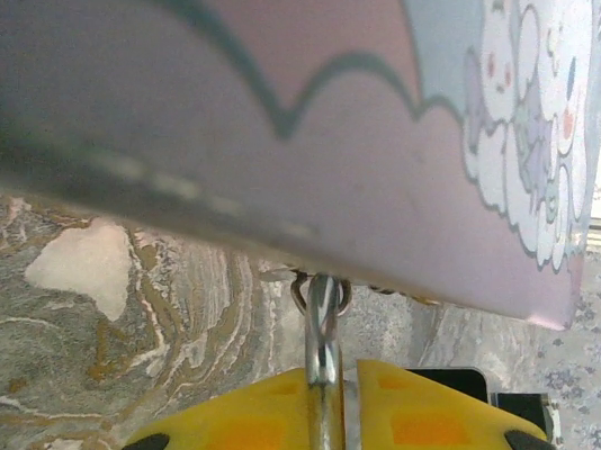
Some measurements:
**Which one's nearer, pixel (326, 431) or pixel (116, 293)? Format: JSON**
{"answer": "pixel (326, 431)"}

**the depth at pixel (95, 441) (cm)? Format: JSON**
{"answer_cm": 9.5}

**What's the spatial distance between pixel (224, 439) and pixel (95, 441) (cm)? Format: JSON**
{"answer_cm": 4.8}

